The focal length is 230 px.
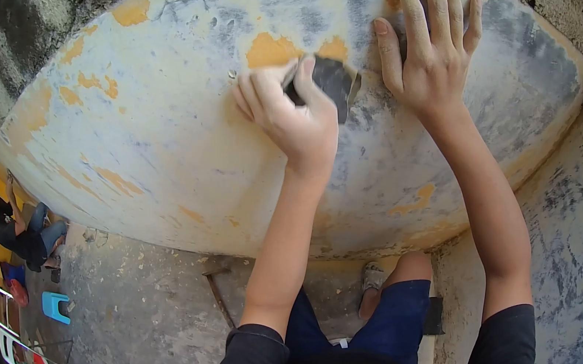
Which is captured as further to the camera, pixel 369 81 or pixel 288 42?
pixel 369 81

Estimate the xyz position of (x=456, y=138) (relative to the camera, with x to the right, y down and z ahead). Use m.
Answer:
(0.185, -0.047, 0.203)

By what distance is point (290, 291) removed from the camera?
315mm

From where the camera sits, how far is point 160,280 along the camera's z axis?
3.420 feet

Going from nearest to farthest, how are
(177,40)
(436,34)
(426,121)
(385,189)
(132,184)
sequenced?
(436,34) < (177,40) < (426,121) < (385,189) < (132,184)

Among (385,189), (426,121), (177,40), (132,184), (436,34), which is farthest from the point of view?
(132,184)

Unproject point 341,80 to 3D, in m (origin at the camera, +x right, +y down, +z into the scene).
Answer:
(0.056, -0.113, 0.230)

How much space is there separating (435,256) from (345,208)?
28.77 inches

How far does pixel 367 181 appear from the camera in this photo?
41.3 cm

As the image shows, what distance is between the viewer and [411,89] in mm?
190

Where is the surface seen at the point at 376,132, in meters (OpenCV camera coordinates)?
(0.122, -0.069, 0.303)

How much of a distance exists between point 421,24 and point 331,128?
140mm

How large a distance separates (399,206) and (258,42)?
0.464 m

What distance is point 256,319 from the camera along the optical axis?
293 mm

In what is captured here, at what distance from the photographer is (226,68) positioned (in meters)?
0.226

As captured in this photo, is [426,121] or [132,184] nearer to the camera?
[426,121]

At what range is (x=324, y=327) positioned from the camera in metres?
0.874

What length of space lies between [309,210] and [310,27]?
0.207m

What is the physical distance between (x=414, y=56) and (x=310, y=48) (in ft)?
0.342

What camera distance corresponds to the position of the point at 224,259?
109.7 cm

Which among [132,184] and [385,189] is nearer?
[385,189]

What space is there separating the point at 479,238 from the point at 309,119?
273 mm

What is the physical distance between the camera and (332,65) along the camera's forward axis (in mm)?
214
